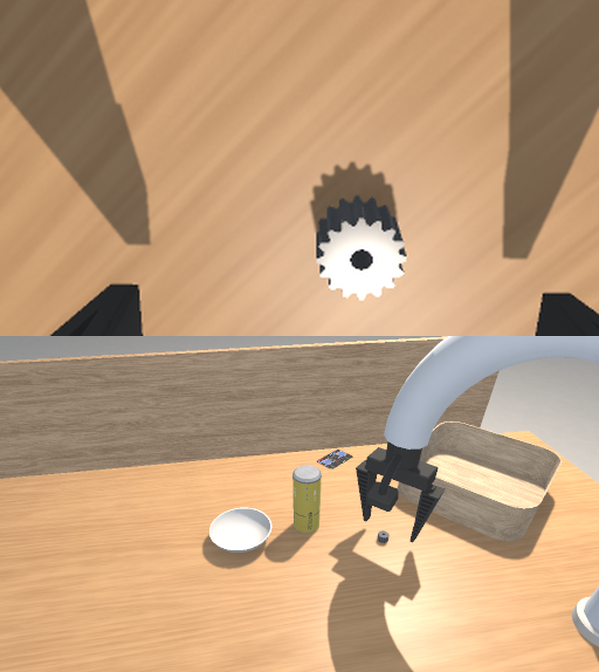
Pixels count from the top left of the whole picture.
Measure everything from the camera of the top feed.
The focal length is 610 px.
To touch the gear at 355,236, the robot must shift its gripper 4 mm to the right, 17 mm up and 9 mm forward.
